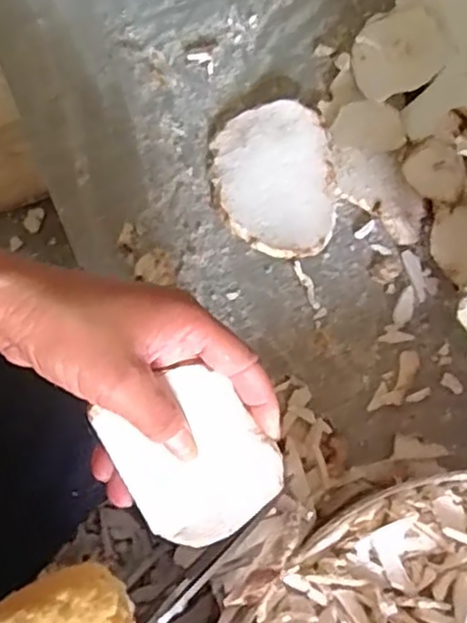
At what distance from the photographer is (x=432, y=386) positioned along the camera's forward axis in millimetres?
414

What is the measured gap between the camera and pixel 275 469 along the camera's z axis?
0.331 metres

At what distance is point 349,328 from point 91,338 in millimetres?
199

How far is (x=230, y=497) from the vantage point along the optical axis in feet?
1.066

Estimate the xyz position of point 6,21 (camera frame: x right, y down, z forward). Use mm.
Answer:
(-165, -211, 479)

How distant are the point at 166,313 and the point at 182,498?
0.092m

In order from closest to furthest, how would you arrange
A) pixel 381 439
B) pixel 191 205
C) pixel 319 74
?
pixel 381 439 → pixel 191 205 → pixel 319 74

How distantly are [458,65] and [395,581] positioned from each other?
1.073 feet

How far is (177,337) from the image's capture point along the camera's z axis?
304mm

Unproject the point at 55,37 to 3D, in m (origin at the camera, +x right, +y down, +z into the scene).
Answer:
(-0.131, -0.201, 0.487)

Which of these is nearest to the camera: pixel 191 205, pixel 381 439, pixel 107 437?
pixel 107 437

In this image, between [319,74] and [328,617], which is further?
[319,74]

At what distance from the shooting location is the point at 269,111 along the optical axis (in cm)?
46.8

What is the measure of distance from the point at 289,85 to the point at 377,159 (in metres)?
0.089

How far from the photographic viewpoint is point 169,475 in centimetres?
32.5

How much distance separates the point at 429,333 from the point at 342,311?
0.184ft

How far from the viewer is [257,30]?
0.506m

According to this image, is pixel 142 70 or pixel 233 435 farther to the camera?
pixel 142 70

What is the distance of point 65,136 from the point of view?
1.517 ft

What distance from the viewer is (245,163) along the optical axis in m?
0.454

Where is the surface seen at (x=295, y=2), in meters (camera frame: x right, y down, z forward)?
(0.048, -0.240, 0.517)

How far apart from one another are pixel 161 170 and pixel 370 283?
0.524ft
